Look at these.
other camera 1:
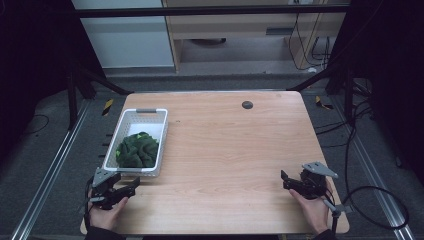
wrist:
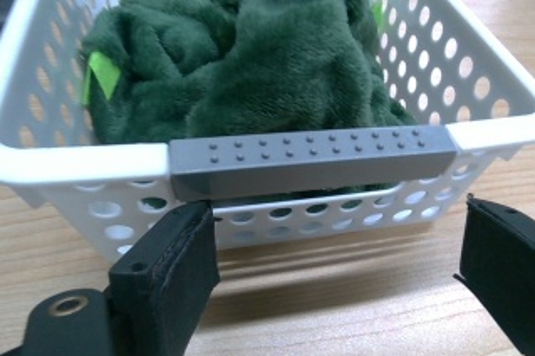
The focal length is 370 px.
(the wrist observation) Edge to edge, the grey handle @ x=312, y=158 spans 1.6cm.
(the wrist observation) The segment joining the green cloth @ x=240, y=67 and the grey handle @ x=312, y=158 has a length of 3.8cm.
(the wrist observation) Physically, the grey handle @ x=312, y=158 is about 8.1cm in length.
